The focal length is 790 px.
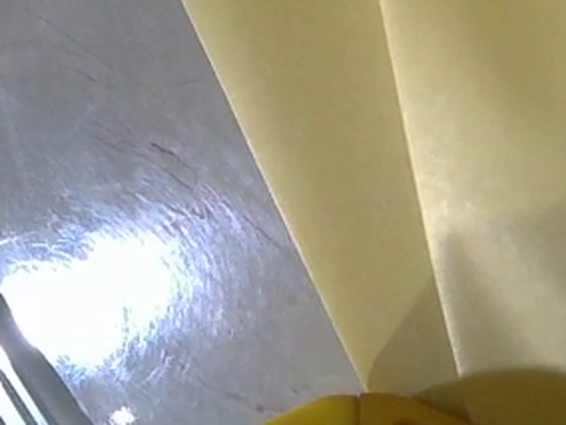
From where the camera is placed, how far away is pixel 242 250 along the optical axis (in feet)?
0.362

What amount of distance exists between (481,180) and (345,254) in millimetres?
25

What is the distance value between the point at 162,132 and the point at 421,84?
55mm

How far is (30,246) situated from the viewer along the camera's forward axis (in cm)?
18.9

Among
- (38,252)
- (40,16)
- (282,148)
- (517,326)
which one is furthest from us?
(38,252)

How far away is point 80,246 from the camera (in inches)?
6.36

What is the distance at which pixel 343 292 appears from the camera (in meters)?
0.093

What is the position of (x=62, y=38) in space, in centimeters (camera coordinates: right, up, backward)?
(-3.8, 3.0, -13.8)

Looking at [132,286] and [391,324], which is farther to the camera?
[132,286]

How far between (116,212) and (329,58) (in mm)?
71

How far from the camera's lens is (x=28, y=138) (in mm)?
168

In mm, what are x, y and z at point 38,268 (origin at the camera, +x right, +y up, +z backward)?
(-57, -13, -190)

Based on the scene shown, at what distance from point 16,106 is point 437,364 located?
0.118m

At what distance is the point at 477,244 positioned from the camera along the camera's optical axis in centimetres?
7.2

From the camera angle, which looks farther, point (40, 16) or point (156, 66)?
point (40, 16)

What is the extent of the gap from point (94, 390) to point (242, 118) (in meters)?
0.105

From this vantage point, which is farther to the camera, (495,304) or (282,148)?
(282,148)

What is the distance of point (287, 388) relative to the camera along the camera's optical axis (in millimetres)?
112

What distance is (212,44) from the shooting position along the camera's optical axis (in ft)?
0.328

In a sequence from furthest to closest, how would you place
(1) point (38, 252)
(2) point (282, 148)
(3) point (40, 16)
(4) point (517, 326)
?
(1) point (38, 252) > (3) point (40, 16) > (2) point (282, 148) > (4) point (517, 326)

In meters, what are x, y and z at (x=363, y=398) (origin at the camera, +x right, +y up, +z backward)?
(0.009, -0.021, -0.090)

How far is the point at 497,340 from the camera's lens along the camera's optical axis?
0.242ft
